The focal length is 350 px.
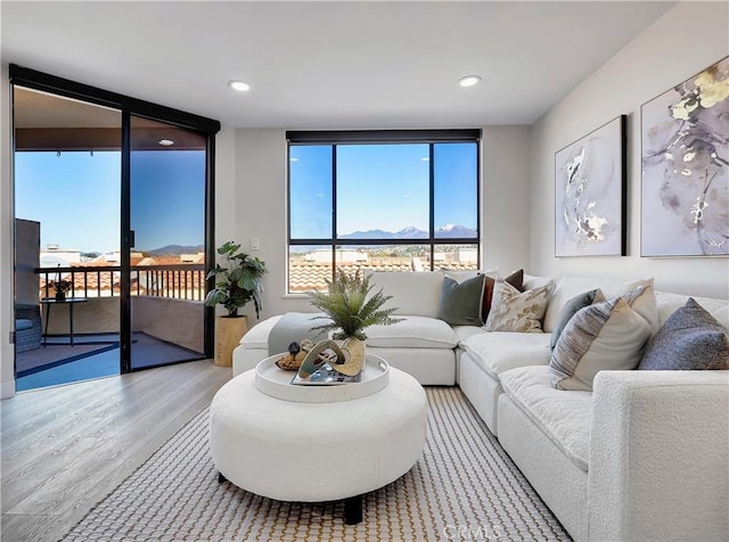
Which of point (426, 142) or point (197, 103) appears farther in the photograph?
point (426, 142)

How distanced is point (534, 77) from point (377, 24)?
1.44 meters

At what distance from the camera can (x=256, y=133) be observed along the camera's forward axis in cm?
400

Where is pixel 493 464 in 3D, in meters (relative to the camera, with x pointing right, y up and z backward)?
(0.65, -0.96, -1.74)

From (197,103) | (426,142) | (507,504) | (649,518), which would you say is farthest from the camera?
(426,142)

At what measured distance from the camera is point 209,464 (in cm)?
174

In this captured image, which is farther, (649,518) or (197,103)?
(197,103)

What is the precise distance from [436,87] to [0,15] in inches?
113

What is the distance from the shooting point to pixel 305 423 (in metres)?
1.30

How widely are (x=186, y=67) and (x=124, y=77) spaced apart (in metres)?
0.60

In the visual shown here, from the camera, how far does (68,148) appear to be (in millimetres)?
4121

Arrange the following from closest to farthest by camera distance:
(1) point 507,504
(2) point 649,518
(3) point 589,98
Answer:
(2) point 649,518 → (1) point 507,504 → (3) point 589,98

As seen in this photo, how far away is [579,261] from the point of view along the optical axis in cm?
298

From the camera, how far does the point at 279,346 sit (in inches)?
103

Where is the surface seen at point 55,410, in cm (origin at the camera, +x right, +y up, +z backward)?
(-211, -95, -238)

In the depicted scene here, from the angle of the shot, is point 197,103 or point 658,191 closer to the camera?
point 658,191

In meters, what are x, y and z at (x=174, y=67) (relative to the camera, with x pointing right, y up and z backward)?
(-1.43, 1.53, -2.63)

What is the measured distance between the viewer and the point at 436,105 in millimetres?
3273

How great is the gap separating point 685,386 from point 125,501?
2.05m

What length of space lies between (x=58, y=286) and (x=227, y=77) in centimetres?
347

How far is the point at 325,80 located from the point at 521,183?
7.91 feet

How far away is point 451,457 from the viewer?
179cm

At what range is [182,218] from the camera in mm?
3652
